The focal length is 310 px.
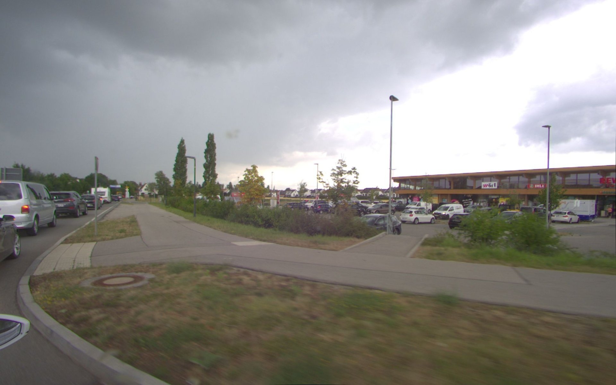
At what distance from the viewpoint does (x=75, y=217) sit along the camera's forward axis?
1936 centimetres

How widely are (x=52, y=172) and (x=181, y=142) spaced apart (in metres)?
33.9

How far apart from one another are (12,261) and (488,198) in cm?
7102

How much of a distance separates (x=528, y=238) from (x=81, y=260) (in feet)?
40.1

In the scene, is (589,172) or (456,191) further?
(456,191)

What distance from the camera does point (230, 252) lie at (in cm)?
789

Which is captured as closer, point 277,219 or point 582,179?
point 277,219

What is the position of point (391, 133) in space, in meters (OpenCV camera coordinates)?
(4.85, -3.64, 18.44)

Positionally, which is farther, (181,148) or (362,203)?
(181,148)

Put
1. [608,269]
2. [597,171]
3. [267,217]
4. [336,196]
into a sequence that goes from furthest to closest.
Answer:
[597,171], [267,217], [336,196], [608,269]

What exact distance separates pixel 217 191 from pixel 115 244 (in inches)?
1250

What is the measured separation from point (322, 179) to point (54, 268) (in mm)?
12249

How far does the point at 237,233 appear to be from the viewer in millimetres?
12541

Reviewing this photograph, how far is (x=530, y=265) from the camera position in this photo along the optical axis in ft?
22.8

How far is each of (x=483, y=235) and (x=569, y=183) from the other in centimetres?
6209

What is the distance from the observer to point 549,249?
9.45 metres

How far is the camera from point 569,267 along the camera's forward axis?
273 inches

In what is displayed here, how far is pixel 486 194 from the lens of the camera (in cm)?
7090

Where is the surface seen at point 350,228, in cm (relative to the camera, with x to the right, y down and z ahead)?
(161, 111, 1207)

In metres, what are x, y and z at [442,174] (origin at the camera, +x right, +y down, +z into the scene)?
(33.47, -5.73, 78.40)

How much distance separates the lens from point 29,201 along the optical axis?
1097 cm

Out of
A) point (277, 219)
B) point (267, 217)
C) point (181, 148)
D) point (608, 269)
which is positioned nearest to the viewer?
point (608, 269)

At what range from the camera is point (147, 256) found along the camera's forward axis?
7.39 meters
